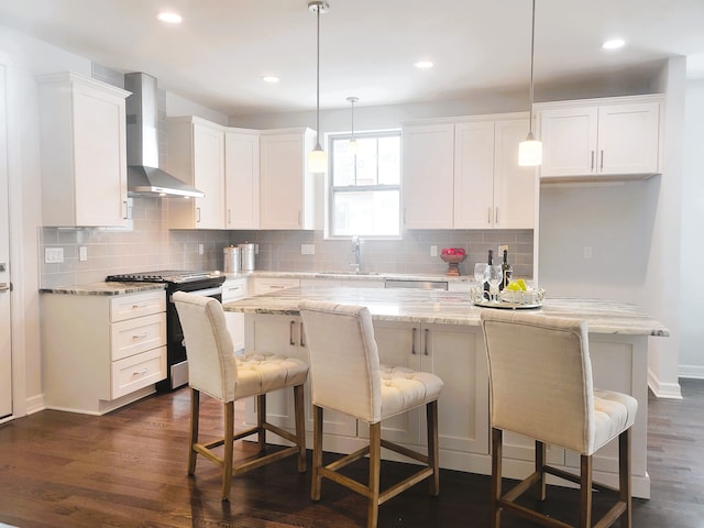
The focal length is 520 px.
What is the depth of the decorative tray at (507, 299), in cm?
266.0
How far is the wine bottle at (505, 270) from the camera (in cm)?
281.8
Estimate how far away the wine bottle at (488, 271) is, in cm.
281.4
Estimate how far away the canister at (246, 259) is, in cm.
591.8
